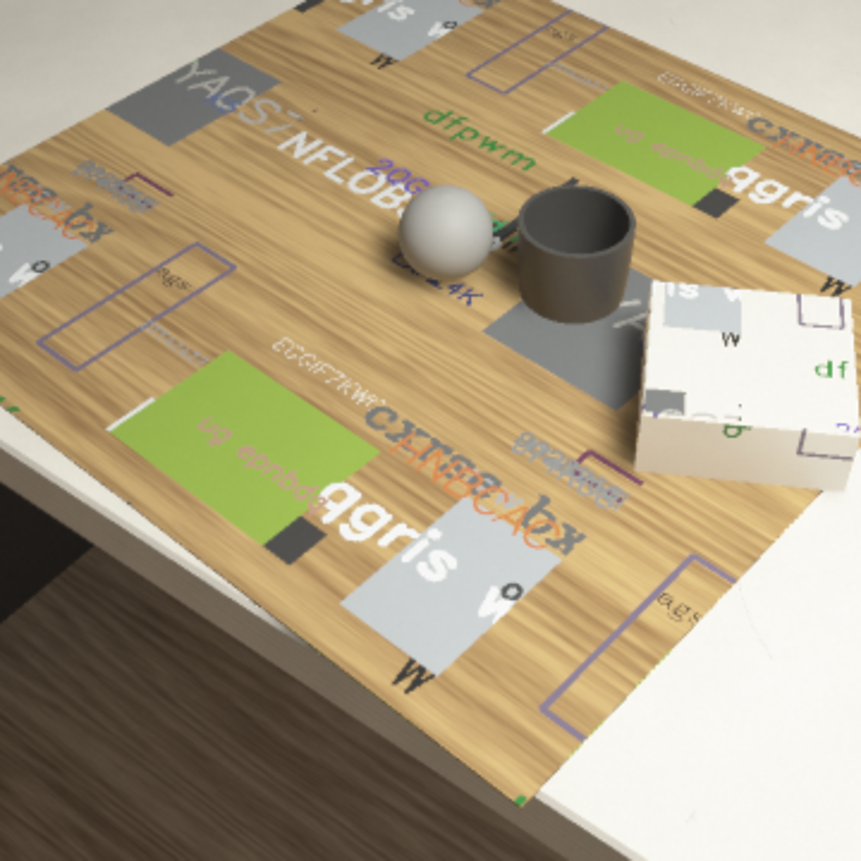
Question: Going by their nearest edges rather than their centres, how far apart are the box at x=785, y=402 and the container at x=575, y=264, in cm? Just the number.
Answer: 2

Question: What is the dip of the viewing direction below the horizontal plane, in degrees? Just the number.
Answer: 46

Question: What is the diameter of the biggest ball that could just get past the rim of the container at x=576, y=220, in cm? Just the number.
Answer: 4

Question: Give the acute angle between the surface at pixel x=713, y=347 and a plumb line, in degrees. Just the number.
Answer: 90

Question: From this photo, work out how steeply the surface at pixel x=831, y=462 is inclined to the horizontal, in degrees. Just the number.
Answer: 90

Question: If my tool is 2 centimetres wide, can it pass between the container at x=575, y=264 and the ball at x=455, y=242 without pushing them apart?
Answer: No.

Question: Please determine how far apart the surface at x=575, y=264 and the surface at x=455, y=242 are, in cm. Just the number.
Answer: 5

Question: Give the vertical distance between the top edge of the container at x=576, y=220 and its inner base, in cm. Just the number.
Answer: 3

